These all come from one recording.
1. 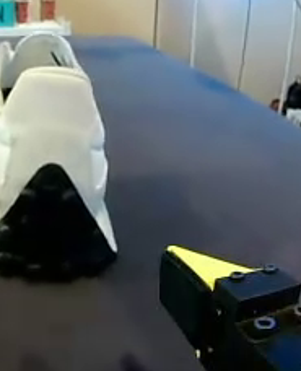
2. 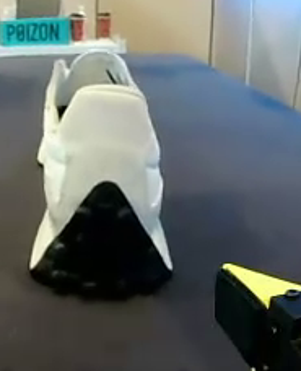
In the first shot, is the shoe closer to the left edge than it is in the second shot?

yes

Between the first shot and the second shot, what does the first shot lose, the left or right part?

left

